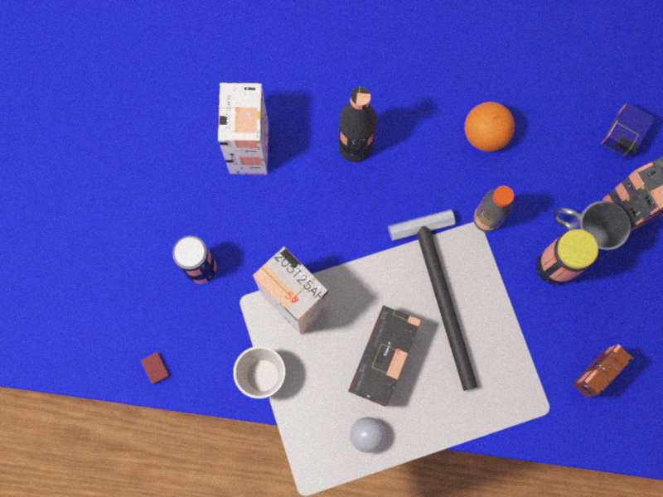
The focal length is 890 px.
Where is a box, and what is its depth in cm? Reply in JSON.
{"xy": [602, 371], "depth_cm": 140.0}
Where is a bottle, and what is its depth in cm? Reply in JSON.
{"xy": [494, 209], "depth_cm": 140.9}
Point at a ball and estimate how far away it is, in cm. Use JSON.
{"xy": [367, 435], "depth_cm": 139.2}
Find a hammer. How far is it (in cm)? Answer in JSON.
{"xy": [439, 285], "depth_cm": 147.6}
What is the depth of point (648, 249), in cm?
151.9
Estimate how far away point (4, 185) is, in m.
1.536
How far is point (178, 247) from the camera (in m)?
1.377
